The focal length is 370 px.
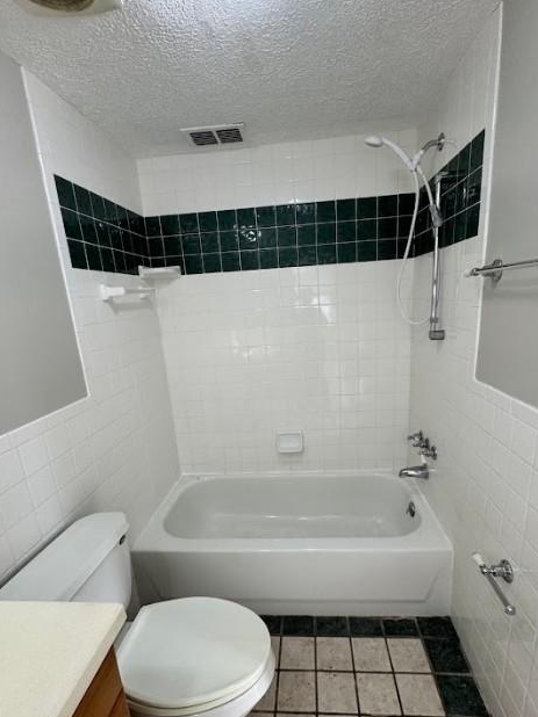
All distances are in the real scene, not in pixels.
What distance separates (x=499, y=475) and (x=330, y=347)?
3.95ft

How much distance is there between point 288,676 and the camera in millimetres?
1332

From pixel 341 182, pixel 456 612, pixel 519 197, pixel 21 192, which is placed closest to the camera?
pixel 519 197

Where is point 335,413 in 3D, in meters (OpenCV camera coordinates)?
(0.41, 0.36, 2.23)

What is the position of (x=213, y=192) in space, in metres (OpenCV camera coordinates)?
(-0.31, -0.91, 2.14)

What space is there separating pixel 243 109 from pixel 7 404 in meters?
1.49

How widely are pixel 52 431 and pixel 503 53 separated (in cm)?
181

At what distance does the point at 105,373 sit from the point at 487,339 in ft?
4.87

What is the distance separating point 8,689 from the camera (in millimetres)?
505

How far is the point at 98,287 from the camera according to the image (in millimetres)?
1608

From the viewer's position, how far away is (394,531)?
2.01 m

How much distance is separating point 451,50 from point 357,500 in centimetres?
214

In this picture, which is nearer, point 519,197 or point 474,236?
point 519,197

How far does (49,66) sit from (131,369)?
3.75ft

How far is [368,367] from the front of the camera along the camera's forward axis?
85.4 inches

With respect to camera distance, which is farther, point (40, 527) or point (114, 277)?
point (114, 277)

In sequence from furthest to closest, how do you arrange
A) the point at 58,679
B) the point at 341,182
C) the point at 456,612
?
1. the point at 341,182
2. the point at 456,612
3. the point at 58,679

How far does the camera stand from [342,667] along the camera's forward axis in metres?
1.35

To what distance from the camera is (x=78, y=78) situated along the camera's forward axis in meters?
1.41

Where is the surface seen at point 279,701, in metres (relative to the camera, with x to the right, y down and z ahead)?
(0.04, 1.28, 1.24)

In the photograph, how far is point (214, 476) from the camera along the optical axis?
2334 millimetres

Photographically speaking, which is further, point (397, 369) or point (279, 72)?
point (397, 369)

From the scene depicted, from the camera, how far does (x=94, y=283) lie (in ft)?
5.20
